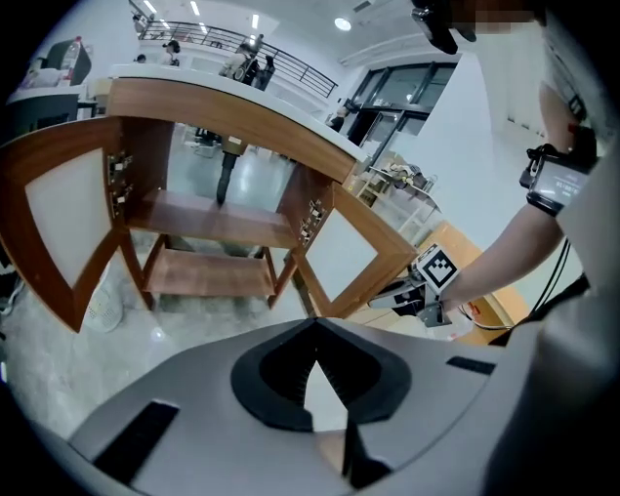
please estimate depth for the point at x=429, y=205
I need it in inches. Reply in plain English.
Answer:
The point at x=429, y=205 has a depth from the camera of 61.7 inches.
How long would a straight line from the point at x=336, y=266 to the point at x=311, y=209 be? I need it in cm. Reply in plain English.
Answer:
The direct distance between the point at x=336, y=266 and the point at x=311, y=209 works out to 20.9 centimeters.
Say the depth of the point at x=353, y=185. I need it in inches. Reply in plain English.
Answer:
In this image, the depth of the point at x=353, y=185 is roughly 89.1 inches.
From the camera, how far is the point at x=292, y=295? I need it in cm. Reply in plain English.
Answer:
The distance from the camera to the point at x=292, y=295 is 85.5 centimeters.
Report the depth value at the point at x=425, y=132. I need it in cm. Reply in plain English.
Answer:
In camera coordinates, the point at x=425, y=132 has a depth of 176.8 centimeters.
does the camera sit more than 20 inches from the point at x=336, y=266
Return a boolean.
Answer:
false
